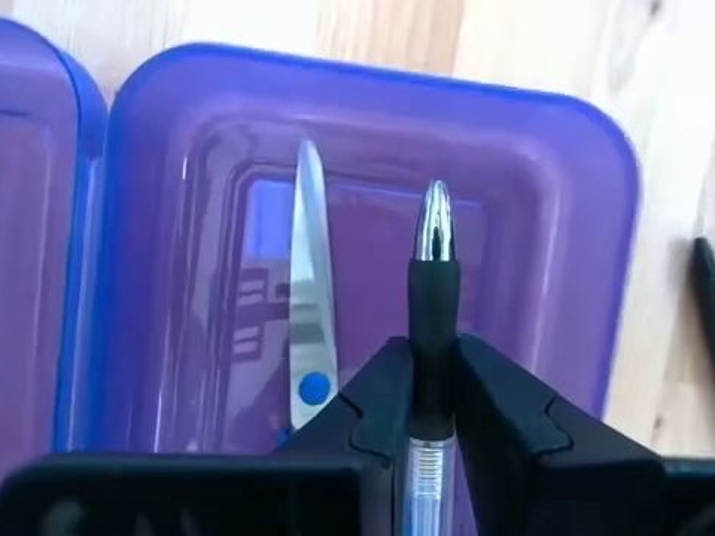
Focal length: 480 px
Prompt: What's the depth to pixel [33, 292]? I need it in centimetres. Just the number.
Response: 16.0

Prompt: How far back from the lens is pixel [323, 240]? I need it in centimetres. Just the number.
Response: 15.7

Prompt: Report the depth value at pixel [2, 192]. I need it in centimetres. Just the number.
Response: 15.7

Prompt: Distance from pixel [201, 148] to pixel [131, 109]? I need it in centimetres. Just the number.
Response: 2.3

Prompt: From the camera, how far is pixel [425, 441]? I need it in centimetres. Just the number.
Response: 9.4

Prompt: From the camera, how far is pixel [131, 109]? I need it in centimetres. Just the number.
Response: 14.6

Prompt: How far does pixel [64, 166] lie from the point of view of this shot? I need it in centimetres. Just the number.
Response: 15.8

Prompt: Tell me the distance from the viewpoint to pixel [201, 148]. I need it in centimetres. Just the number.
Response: 15.7

